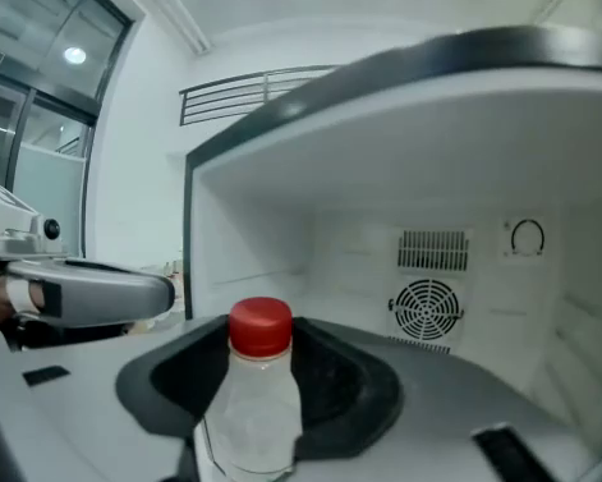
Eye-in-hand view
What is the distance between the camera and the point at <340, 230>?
Maybe 29.8 cm.
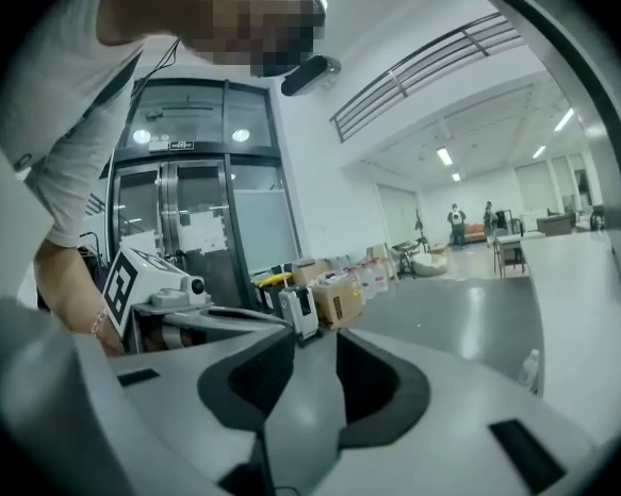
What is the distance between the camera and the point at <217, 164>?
Maybe 203.6 cm.
